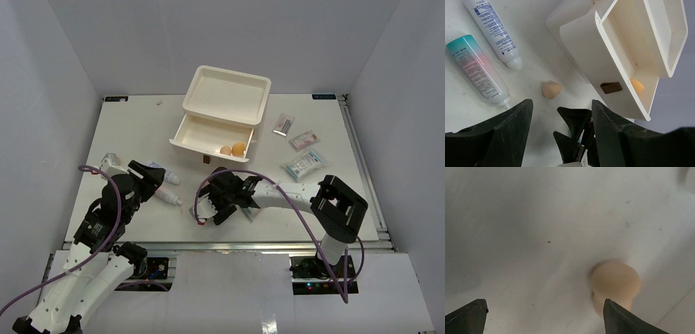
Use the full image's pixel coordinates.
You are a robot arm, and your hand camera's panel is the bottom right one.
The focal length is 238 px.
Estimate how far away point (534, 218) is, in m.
0.158
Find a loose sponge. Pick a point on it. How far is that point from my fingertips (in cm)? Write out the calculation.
Where the fingertips would meet: at (544, 304), depth ~ 14.9 cm
Loose sponge: at (614, 283), depth ~ 19.3 cm
Forward = object depth - fingertip depth = 19.3 - 14.9 = 4.4 cm
Right of the fingertips ~ 5.6 cm
Down from the fingertips ~ -1.2 cm
Distance = sqrt(forward**2 + right**2 + down**2) = sqrt(4.4**2 + 5.6**2 + (-1.2)**2) = 7.2 cm
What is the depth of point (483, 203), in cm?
13.9
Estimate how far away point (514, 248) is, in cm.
16.1
